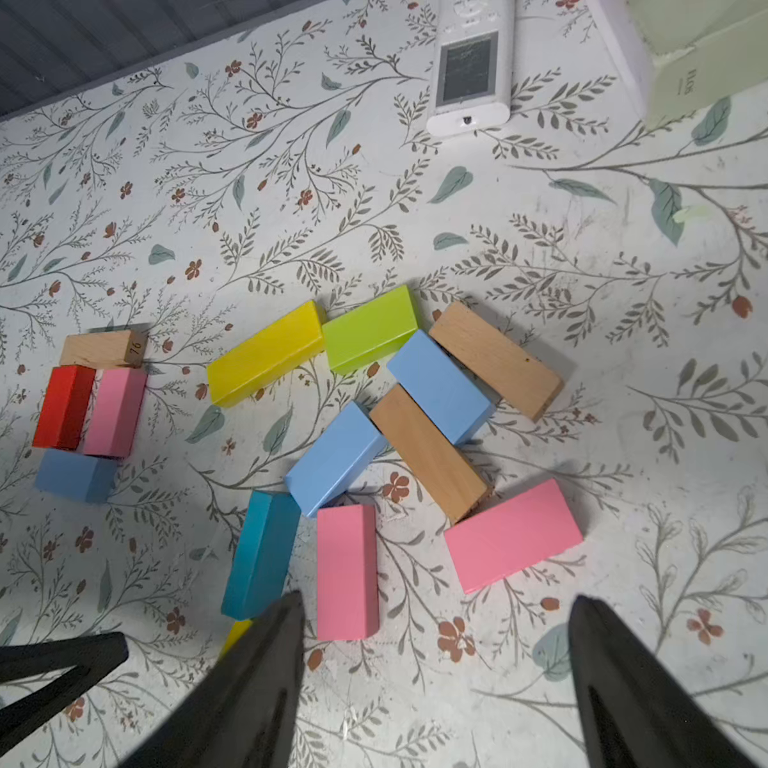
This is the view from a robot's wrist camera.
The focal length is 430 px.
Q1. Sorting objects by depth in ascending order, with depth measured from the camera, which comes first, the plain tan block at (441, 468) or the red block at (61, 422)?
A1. The plain tan block

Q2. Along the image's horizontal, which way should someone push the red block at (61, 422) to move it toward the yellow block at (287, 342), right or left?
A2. Right

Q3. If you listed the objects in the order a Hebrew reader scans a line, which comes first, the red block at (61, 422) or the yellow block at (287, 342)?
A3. The yellow block

